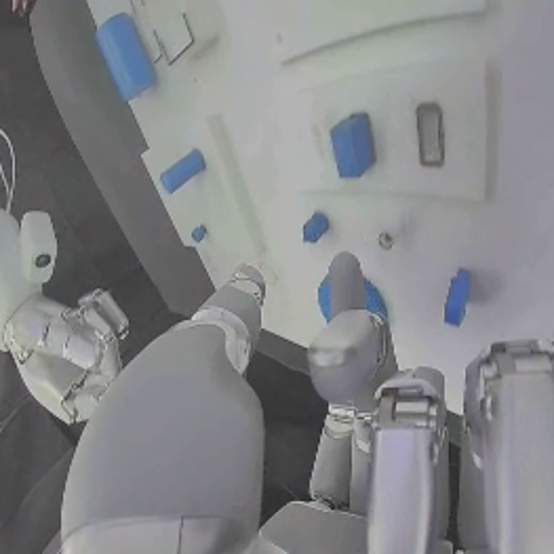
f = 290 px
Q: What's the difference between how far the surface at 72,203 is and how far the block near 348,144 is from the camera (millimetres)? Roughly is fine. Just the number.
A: 811
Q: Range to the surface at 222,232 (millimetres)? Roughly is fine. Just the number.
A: 288
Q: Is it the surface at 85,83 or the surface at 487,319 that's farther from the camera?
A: surface at 85,83
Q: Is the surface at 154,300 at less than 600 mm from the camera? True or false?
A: false
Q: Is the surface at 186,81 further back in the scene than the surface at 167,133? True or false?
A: false
